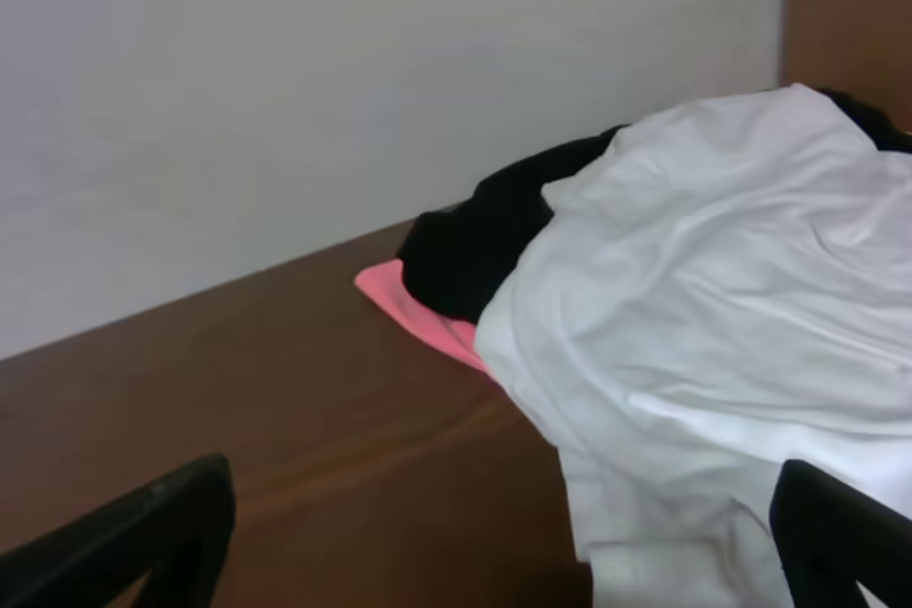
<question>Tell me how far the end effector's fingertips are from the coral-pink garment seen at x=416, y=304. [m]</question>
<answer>0.350 metres</answer>
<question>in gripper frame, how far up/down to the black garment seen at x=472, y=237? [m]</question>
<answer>0.069 metres down</answer>
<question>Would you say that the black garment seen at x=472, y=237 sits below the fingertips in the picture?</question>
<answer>no</answer>
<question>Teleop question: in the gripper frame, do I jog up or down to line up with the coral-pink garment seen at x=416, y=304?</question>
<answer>down</answer>
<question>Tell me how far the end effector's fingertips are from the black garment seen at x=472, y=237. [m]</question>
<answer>0.369 metres</answer>
